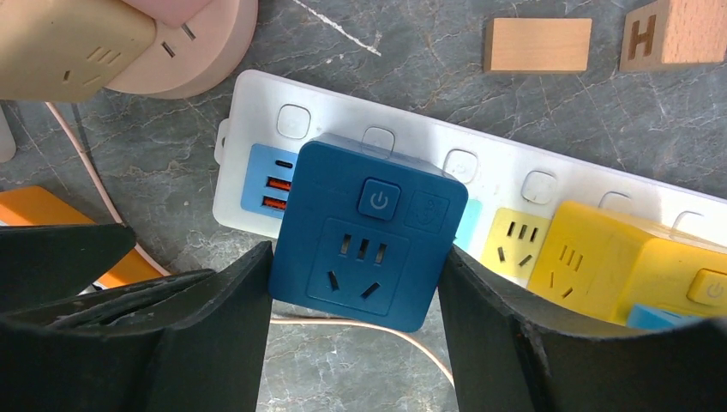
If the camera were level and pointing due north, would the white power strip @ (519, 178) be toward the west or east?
east
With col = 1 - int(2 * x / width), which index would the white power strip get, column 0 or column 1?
column 0
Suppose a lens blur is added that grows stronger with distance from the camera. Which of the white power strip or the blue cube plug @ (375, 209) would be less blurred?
the blue cube plug
